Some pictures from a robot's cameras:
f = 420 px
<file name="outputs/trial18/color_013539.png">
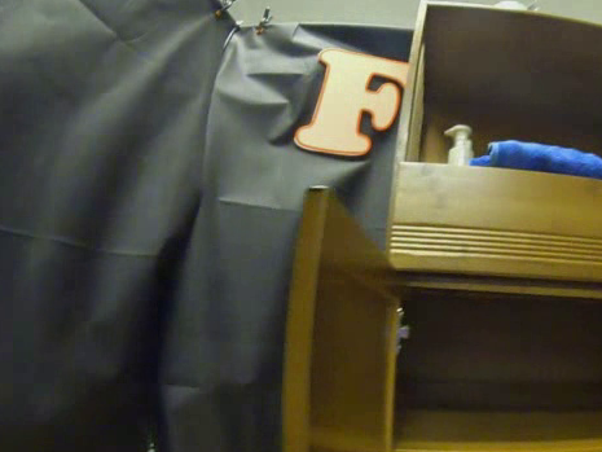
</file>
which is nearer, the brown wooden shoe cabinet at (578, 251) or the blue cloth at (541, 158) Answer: the brown wooden shoe cabinet
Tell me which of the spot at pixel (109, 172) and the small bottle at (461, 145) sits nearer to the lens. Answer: The closer one is the spot at pixel (109, 172).
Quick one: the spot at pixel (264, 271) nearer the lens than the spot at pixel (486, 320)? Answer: No.
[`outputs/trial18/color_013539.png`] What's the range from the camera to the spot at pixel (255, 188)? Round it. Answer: About 80 centimetres from the camera.
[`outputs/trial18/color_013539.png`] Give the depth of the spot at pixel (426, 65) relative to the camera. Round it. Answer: Looks like 76 centimetres.
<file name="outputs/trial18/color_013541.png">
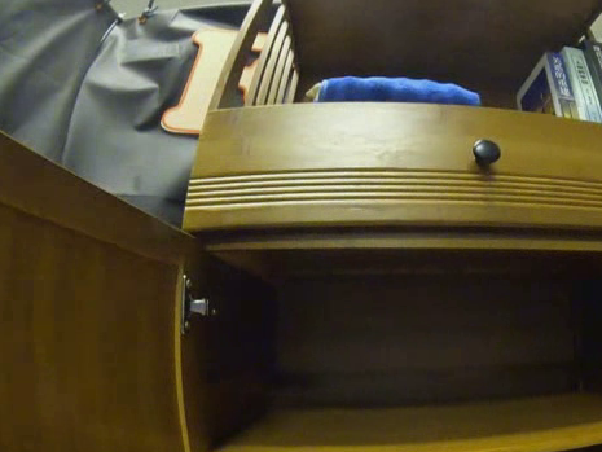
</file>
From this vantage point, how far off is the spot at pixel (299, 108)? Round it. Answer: Maybe 41 centimetres.
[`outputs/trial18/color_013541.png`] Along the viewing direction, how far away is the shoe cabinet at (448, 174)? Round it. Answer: Estimated at 35 centimetres.
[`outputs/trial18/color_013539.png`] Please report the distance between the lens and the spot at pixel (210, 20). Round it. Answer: 88 centimetres.
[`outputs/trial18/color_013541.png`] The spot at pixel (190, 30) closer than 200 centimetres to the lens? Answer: Yes.
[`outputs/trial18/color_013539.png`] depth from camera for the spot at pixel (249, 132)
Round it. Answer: Maybe 85 centimetres.
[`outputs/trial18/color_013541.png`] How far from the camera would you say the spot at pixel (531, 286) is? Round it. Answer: The camera is 56 centimetres from the spot at pixel (531, 286).
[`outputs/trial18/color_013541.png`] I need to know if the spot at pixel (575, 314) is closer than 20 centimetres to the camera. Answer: No.
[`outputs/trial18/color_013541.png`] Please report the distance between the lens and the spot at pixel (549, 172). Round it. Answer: Roughly 33 centimetres.
